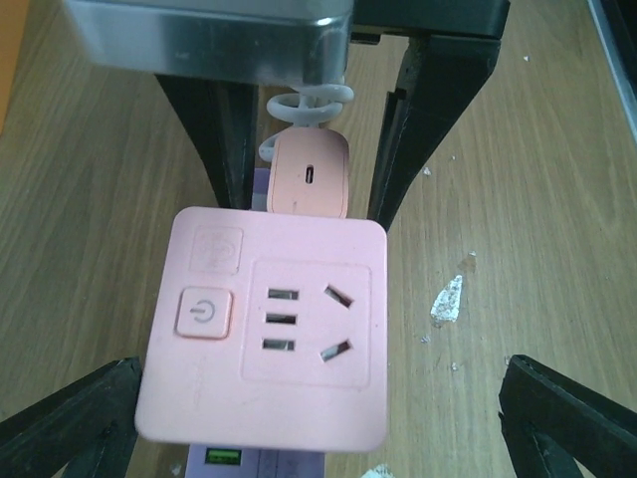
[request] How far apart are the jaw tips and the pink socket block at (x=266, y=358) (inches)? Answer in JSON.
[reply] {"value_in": 0.6}
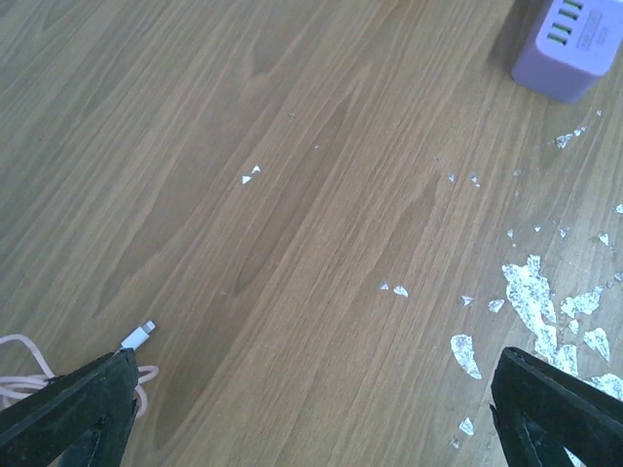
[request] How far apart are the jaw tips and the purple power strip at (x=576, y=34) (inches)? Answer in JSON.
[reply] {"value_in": 11.1}
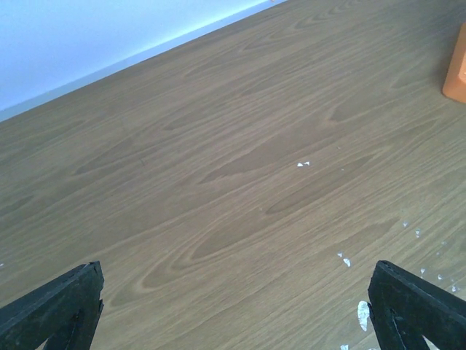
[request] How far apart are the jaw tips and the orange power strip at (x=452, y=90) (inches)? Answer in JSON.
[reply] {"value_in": 17.4}
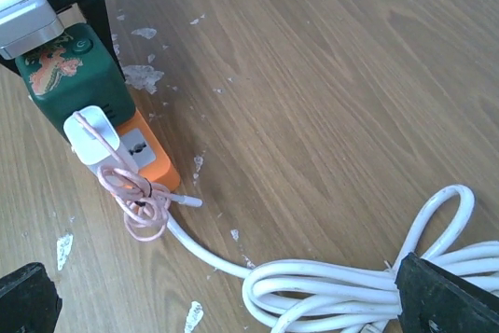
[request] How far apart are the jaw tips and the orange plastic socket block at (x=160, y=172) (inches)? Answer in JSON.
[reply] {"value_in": 6.7}
